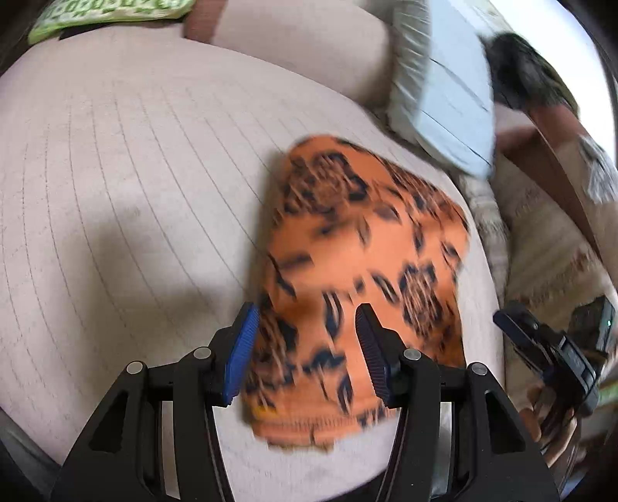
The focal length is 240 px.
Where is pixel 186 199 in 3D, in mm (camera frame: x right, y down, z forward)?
(-114, -52, 203)

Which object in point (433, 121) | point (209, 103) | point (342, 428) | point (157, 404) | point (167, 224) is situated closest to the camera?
point (157, 404)

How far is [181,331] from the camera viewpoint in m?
0.161

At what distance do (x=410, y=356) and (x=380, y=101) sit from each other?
25.14 inches

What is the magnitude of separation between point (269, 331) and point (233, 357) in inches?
2.81

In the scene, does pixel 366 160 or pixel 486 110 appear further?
pixel 486 110

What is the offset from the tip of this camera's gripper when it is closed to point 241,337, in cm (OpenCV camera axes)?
(-2.6, -0.1, -4.0)

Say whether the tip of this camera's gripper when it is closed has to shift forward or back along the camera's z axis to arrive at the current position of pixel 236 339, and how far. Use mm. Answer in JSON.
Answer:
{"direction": "back", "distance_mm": 44}

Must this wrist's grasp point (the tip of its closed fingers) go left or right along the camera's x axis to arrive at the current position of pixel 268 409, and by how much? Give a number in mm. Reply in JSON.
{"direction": "left", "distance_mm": 25}

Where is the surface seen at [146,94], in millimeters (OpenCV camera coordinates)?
(-222, -221, 217)

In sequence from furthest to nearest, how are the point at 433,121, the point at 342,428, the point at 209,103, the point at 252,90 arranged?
the point at 433,121 → the point at 252,90 → the point at 209,103 → the point at 342,428

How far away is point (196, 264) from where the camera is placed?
18.8 cm

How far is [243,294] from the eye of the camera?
0.648ft

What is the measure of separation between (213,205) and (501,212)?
79.8cm

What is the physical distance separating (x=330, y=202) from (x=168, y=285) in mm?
147

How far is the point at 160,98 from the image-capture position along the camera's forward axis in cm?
22.6

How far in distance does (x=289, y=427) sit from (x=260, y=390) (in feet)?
0.113

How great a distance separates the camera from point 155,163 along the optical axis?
19.7 centimetres

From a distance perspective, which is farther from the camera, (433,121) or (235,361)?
(433,121)

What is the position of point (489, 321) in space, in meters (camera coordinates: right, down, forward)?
(0.417, 0.154, 0.414)

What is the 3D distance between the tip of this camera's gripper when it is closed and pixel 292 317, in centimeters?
2.2

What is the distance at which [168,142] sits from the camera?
0.699ft

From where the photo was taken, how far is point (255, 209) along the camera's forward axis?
235mm

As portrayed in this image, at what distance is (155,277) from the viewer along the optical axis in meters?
0.166

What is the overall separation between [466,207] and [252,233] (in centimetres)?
60.4

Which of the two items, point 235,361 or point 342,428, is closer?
point 235,361

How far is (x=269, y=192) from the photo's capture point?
251 millimetres
